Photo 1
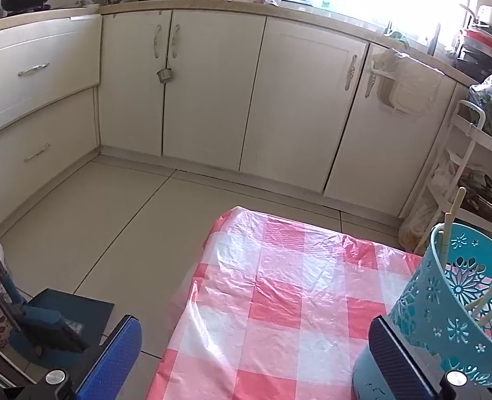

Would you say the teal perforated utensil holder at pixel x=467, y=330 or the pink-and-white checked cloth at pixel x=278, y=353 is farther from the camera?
The pink-and-white checked cloth

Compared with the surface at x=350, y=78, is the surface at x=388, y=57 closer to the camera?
Yes

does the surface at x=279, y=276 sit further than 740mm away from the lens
No

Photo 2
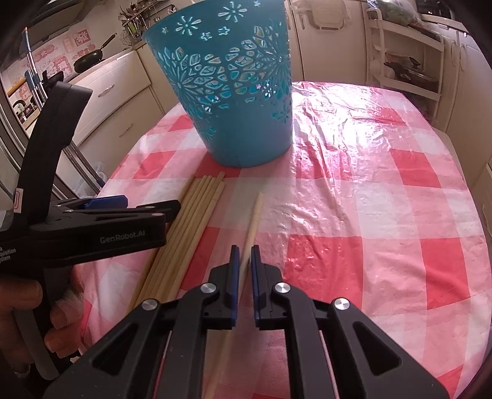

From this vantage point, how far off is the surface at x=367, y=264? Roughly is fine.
~103mm

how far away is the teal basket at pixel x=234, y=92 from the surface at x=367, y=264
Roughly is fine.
~153mm

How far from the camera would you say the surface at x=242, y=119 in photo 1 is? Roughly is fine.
~1095mm

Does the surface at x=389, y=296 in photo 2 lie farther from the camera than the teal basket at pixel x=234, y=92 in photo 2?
No

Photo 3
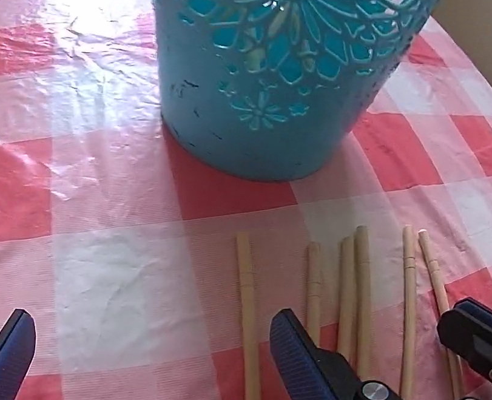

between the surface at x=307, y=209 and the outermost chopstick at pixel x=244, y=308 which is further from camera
The surface at x=307, y=209

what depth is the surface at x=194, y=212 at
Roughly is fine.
~159mm

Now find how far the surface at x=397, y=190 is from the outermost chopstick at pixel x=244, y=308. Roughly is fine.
~112mm

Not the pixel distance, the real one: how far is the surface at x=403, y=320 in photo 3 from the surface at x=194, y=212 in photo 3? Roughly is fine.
~108mm

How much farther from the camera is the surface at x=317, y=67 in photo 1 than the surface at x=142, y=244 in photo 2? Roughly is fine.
825mm

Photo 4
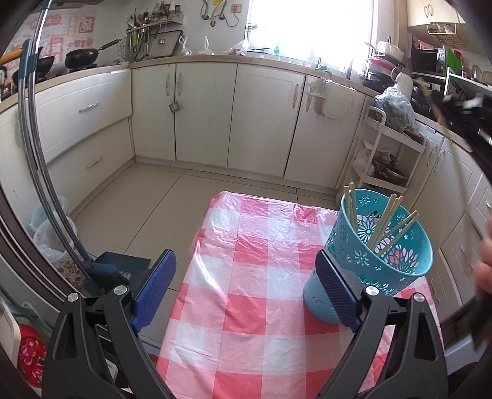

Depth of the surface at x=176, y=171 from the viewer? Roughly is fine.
~1264mm

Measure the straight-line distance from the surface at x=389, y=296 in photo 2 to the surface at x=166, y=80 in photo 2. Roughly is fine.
~1527mm

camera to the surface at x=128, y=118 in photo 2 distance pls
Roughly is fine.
~1016mm

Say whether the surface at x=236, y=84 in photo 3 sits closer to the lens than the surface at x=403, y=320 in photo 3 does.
Yes

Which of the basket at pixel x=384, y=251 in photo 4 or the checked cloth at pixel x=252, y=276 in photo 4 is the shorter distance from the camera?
The basket

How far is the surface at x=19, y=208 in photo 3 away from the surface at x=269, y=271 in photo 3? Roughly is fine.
~110mm

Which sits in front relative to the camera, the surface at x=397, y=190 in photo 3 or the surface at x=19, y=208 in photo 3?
The surface at x=19, y=208 in photo 3

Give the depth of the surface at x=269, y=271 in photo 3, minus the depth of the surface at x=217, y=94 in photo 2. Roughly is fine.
31mm

